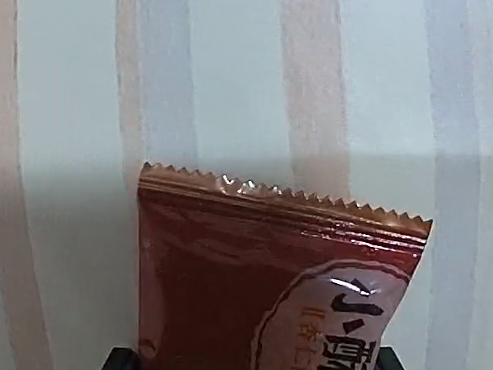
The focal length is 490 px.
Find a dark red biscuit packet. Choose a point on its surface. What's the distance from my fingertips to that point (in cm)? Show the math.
Where the fingertips would meet: at (249, 352), depth ≈ 13.1 cm
Dark red biscuit packet: at (263, 316), depth ≈ 11.2 cm
Ahead = object depth − fingertip depth = 11.2 − 13.1 = -1.9 cm
Right of the fingertips ≈ 0.3 cm
Down from the fingertips ≈ -1.3 cm
Distance = √(ahead² + right² + down²) = √((-1.9)² + 0.3² + (-1.3)²) = 2.3 cm
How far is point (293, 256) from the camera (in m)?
0.107
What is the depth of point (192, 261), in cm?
10.9
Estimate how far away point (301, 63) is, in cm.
10.6
